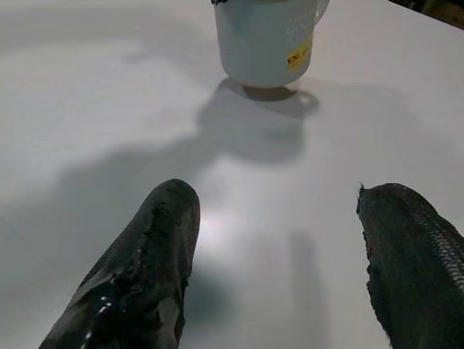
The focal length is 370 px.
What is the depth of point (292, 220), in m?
0.239
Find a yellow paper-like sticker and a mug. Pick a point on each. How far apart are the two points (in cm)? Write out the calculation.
Yellow paper-like sticker: at (296, 58), depth ≈ 28.9 cm
Mug: at (265, 21), depth ≈ 25.3 cm
Gap across the image ≈ 2.9 cm
Depth gap = 28.9 − 25.3 = 3.6 cm
Distance = √(gap across the image² + depth gap²) = √(2.9² + 3.6²) = 4.6 cm
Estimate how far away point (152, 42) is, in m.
0.375
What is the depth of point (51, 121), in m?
0.283
